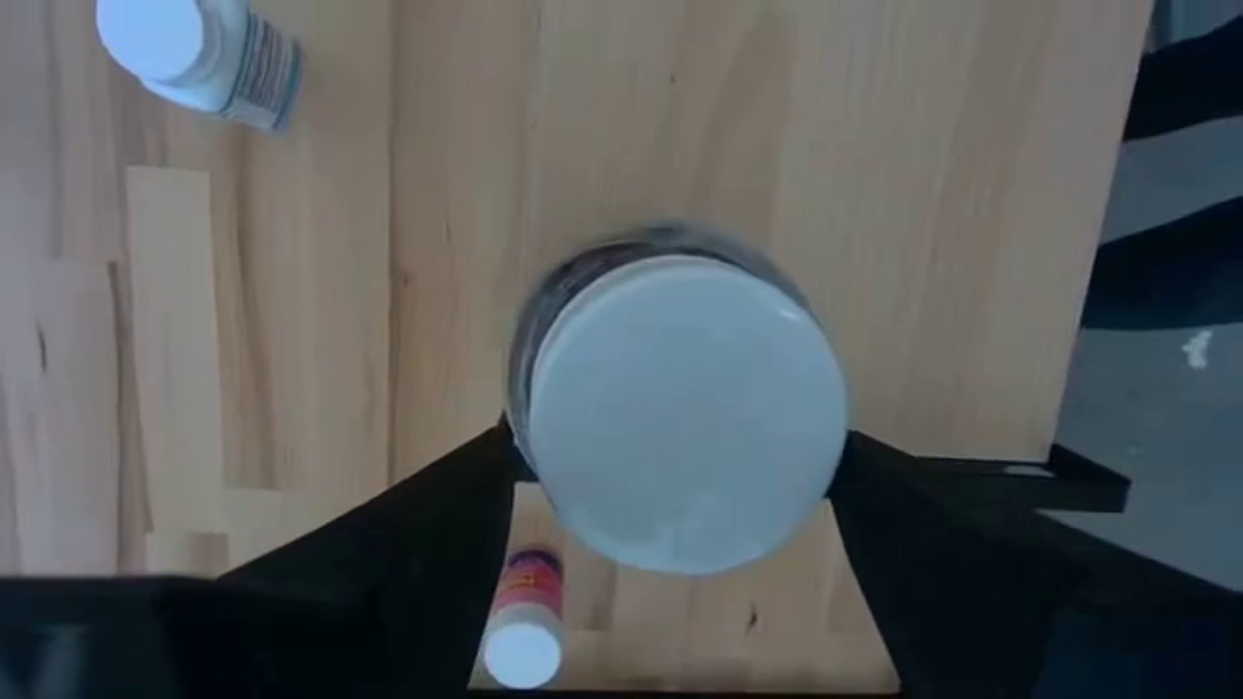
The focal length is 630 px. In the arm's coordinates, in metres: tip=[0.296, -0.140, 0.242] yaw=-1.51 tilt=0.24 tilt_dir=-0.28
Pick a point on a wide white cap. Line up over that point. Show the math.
Wide white cap: pixel (678, 406)
Going straight down, the gripper lands at: (684, 465)
Offset right in the picture ≈ -0.003 m
Offset up in the picture ≈ 0.013 m
Picture right, in the arm's axes = (cos(yaw), sin(yaw)) = (cos(-1.51), sin(-1.51)) = (0.061, -0.998)
Picture up, in the arm's axes = (-sin(yaw), cos(yaw)) = (0.998, 0.061)
Move = offset right × picture right + offset up × picture up = -0.003 × (0.061, -0.998) + 0.013 × (0.998, 0.061) = (0.013, 0.004) m
New position = tip + move = (0.296, -0.140) + (0.013, 0.004) = (0.309, -0.136) m
Length of the move = √(0.013² + 0.004²) = 0.014 m
Already lined up (within 0.02 m)? 0.014 < 0.02, so yes
